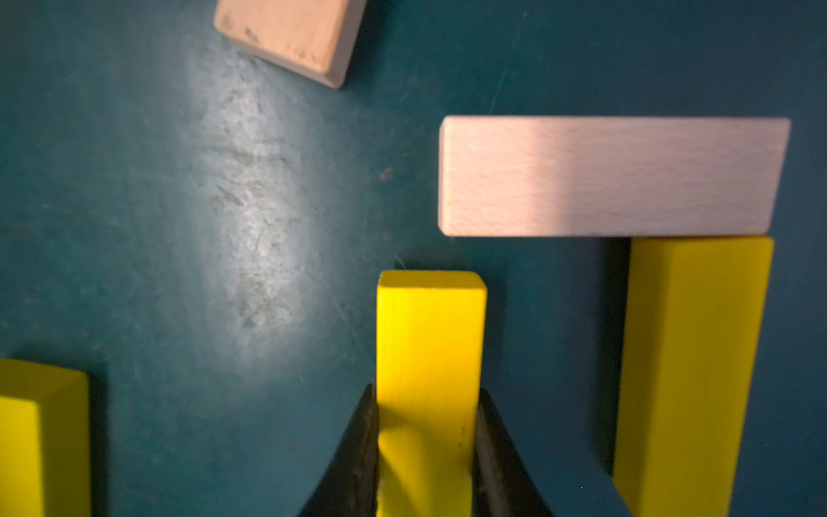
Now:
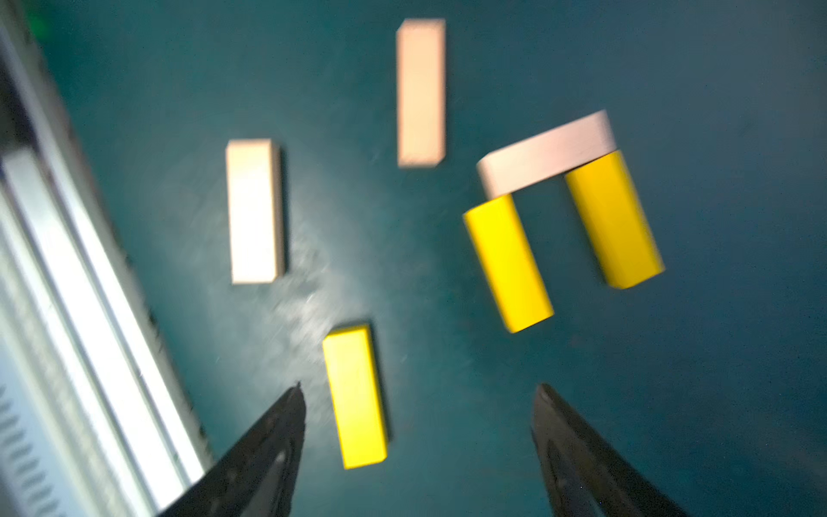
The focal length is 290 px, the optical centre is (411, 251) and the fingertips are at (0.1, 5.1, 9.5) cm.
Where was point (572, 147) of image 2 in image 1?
[680, 183]
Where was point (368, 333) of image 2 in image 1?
[84, 389]
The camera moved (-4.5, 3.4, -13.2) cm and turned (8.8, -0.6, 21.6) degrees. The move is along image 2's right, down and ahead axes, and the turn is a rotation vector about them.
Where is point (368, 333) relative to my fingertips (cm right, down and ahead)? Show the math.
In image 1: (84, 389)
Lens distortion: small
Without the rotation = (84, 389) rotated by (-8.8, 0.6, -21.6) degrees = (140, 574)
Parallax in y = 574 - 333 = 241 px
Pixels from centre = 574 - 251 = 323 px
Depth = (focal length * move down - pixels from centre * move ahead) / parallax = (290 * 3.4 - 323 * (-13.2)) / 241 = (986 - (-4263.6)) / 241 = 5249.6 / 241 = 21.8 cm
Right of the camera ~ -3.2 cm
Down from the camera ~ 5.8 cm
From the fingertips = (right, down, depth) - fingertips = (-3.2, 5.8, 21.8) - (0.1, 5.1, 9.5) = (-3.3, 0.7, 12.3) cm
Is that point where the fingertips would close? no
